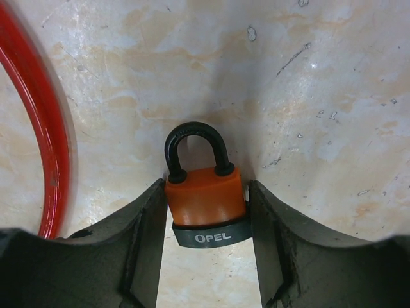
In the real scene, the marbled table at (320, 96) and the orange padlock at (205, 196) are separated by 0.075m, point to point.
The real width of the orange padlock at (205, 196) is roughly 0.040m.
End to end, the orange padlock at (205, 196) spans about 0.071m.
